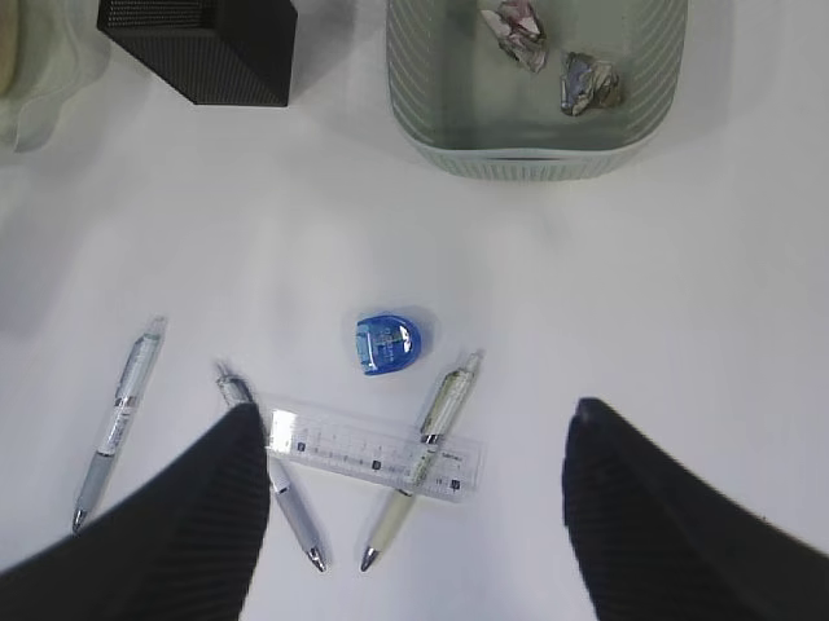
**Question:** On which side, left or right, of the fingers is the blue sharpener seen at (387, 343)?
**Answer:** The blue sharpener seen at (387, 343)? left.

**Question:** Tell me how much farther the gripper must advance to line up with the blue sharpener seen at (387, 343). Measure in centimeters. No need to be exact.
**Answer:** 25 centimeters more.

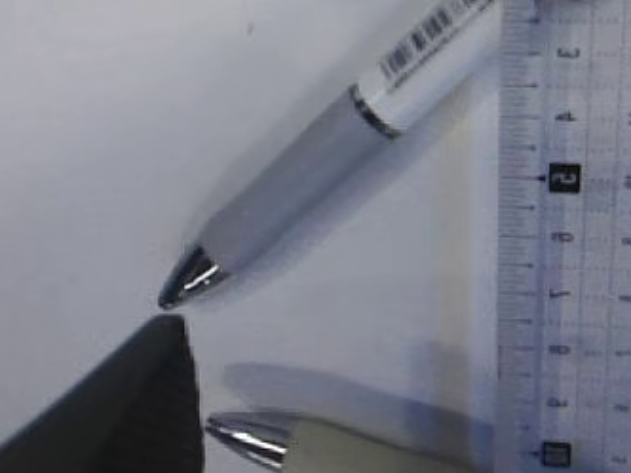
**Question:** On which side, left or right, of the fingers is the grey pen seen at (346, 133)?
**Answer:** The grey pen seen at (346, 133)? left.

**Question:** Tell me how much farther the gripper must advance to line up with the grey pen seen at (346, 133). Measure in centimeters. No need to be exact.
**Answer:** 4 centimeters more.

